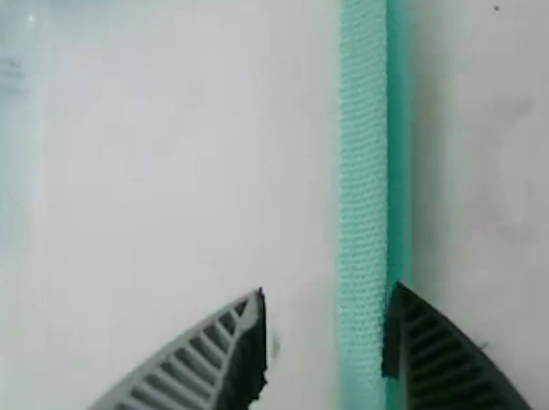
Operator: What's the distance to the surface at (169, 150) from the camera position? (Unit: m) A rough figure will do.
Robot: Roughly 0.18 m.
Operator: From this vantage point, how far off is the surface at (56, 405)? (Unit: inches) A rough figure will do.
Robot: Roughly 8 in.
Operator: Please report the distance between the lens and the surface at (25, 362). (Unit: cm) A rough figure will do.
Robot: Roughly 21 cm.
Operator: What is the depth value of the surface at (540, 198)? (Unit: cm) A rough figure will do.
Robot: Roughly 13 cm.
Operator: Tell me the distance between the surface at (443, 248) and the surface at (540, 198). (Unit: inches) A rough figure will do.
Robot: Roughly 1 in.
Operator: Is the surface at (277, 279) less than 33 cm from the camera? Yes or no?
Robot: Yes.
